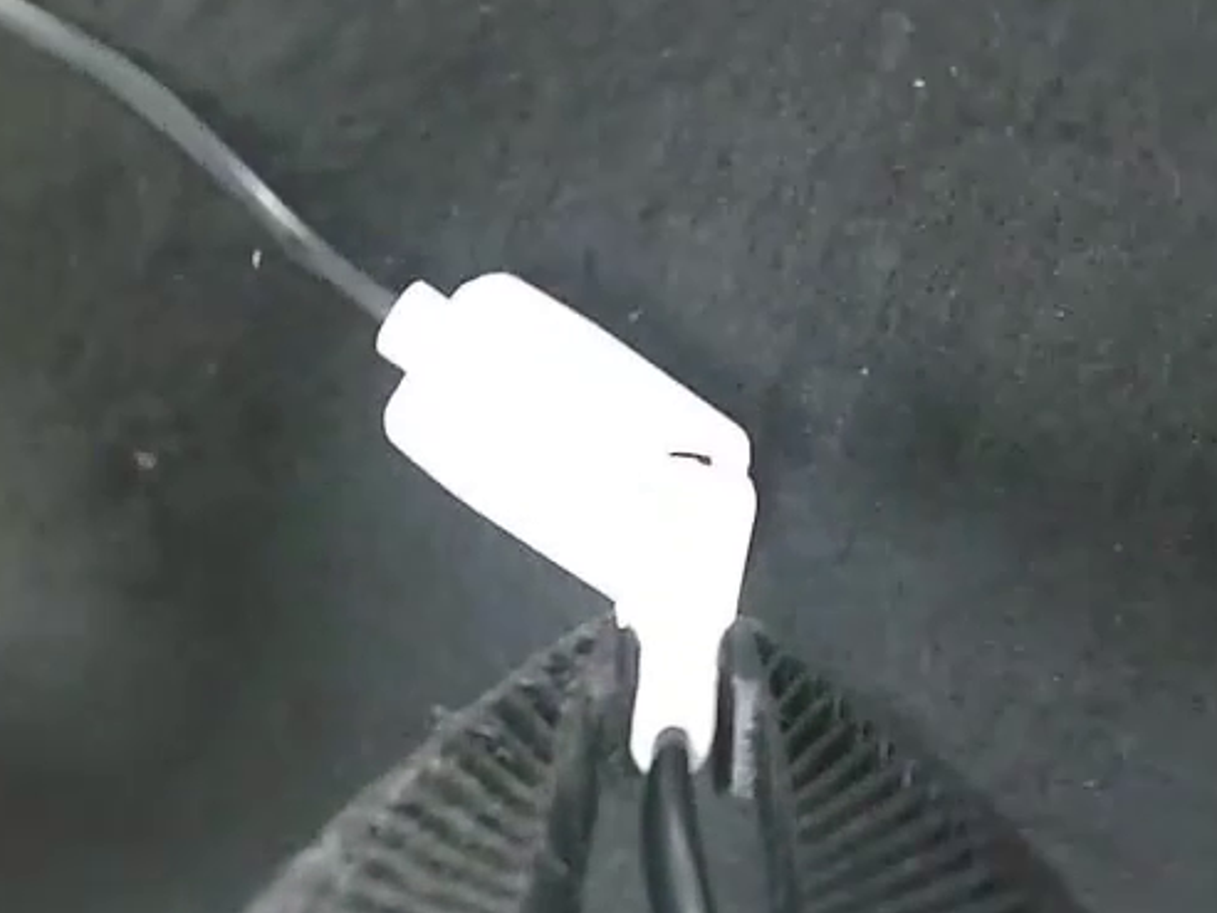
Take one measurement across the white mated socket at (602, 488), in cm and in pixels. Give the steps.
True size: about 3.6 cm
Edges: (527, 546), (710, 406)
Apparent size = sqrt((710 - 527)^2 + (546 - 406)^2) = 230 px
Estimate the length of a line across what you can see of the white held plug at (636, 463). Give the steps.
True size: about 3.5 cm
Edges: (530, 543), (712, 406)
Apparent size = sqrt((712 - 530)^2 + (543 - 406)^2) = 228 px
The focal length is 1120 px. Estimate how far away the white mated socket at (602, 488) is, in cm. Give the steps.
Distance from the camera = focal length * true size / apparent size = 1120 * 3.6 / 230 = 17.5 cm
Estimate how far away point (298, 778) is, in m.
0.201
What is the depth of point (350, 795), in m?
0.201
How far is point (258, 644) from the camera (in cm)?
19.4
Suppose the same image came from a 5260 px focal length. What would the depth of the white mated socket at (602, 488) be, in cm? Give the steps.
Distance from the camera = focal length * true size / apparent size = 5260 * 3.6 / 230 = 82.3 cm
